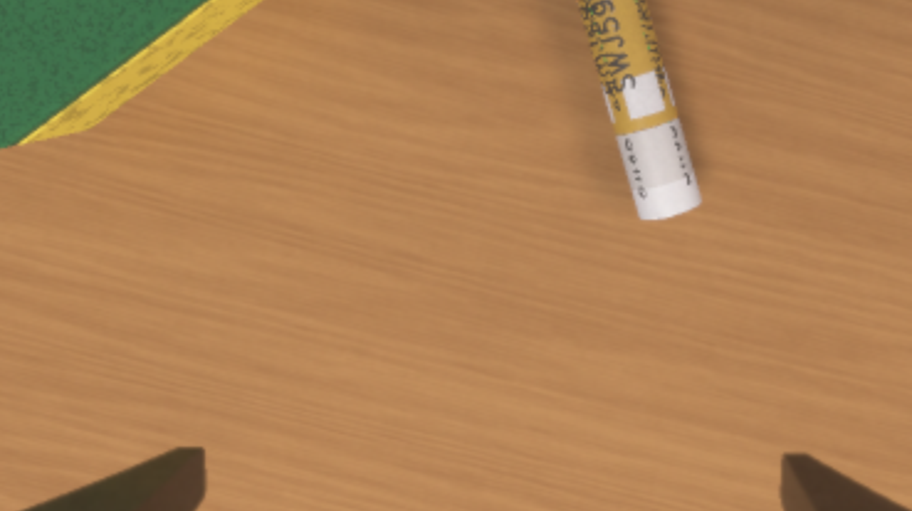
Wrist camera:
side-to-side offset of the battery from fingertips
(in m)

0.022 m to the right

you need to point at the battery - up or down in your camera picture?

up

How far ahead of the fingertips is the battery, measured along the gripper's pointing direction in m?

roughly 0.103 m

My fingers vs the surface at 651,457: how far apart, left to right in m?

0.026 m to the right

